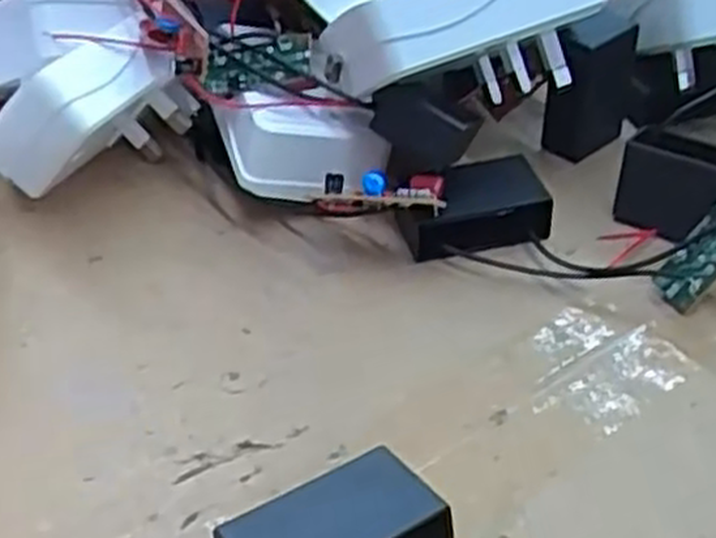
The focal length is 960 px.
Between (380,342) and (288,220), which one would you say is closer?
(380,342)

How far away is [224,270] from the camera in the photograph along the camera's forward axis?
1.063 feet

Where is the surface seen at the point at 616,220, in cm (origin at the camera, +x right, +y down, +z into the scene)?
(9.0, -1.7, 33.5)

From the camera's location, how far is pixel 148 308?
311mm

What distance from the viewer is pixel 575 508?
0.246m

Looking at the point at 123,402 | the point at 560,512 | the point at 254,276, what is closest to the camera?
the point at 560,512

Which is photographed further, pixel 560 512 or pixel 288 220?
pixel 288 220

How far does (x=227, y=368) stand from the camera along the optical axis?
0.287m

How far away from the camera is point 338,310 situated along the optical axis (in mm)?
305

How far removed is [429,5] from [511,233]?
0.080 meters

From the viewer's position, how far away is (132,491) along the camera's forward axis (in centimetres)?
25.3

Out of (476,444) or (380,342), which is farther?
(380,342)

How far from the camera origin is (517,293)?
12.21 inches

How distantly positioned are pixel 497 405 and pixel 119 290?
132 mm

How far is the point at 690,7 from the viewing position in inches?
13.05

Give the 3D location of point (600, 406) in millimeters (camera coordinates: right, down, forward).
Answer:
(68, 39, 269)

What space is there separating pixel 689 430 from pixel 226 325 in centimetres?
14.0

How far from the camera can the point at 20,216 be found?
14.01 inches

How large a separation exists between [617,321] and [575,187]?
7.2 cm

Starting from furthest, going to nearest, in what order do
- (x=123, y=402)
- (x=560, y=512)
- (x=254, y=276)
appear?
(x=254, y=276) → (x=123, y=402) → (x=560, y=512)

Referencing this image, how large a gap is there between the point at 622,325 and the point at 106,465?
157 millimetres

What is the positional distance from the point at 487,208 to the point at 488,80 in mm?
60

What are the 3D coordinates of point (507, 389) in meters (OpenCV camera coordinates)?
(0.043, 0.035, 0.276)
